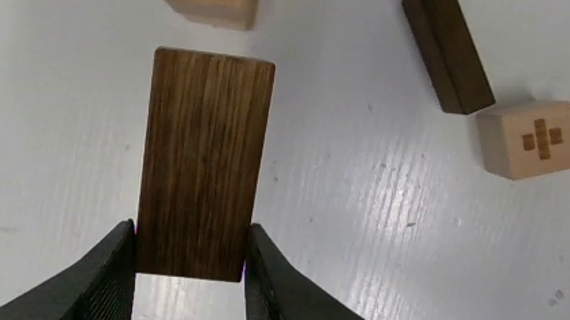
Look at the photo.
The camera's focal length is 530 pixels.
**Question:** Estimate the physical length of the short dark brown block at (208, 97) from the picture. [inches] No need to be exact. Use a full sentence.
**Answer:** From one end to the other, the short dark brown block at (208, 97) is roughly 2 inches.

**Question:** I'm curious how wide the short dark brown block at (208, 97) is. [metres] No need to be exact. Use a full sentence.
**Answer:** The width across the short dark brown block at (208, 97) works out to 0.03 metres.

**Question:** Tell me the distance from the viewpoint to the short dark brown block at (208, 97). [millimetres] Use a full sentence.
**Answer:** Along the camera's viewing axis, the short dark brown block at (208, 97) is 130 millimetres out.

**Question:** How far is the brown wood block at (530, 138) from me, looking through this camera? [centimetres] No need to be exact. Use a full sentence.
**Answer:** The brown wood block at (530, 138) appears at a camera distance of 23 centimetres.

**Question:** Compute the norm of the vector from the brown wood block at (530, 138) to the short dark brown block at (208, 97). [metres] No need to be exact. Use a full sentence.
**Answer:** The vector from the brown wood block at (530, 138) to the short dark brown block at (208, 97) has a length of 0.17 metres.

